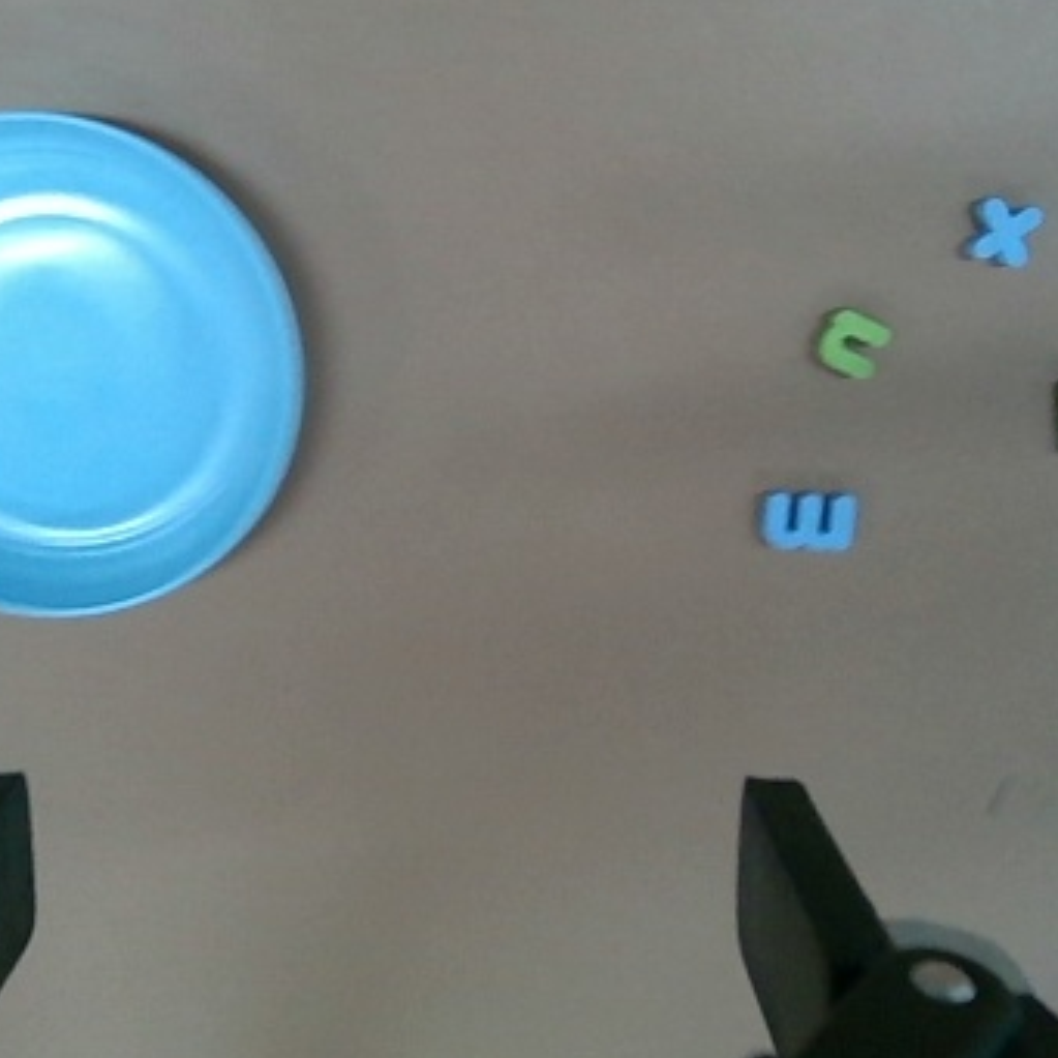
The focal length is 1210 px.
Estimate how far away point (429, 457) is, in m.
0.50
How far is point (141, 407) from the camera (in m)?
0.49
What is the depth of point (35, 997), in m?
0.55
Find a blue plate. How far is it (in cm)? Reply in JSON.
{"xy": [38, 361], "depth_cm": 48.4}
